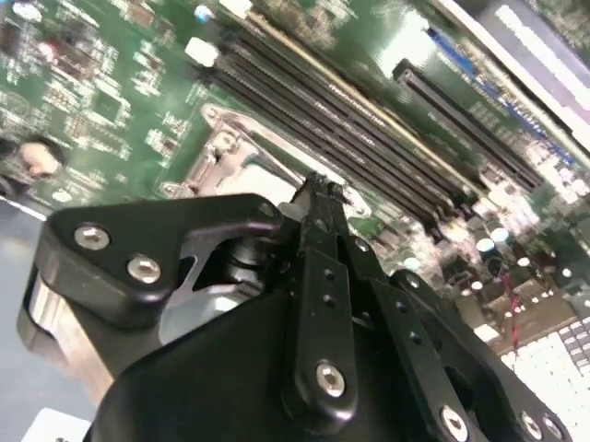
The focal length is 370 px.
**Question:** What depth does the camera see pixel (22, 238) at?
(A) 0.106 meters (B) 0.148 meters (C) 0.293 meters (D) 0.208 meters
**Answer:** (D) 0.208 meters

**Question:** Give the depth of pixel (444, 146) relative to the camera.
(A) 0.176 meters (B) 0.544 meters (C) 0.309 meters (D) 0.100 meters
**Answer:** (A) 0.176 meters

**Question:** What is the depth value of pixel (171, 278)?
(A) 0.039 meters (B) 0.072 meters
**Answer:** (B) 0.072 meters

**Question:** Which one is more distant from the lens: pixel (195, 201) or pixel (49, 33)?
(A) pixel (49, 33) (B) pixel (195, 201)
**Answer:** (A) pixel (49, 33)

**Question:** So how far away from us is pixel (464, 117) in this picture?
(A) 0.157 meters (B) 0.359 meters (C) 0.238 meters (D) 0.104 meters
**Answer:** (A) 0.157 meters

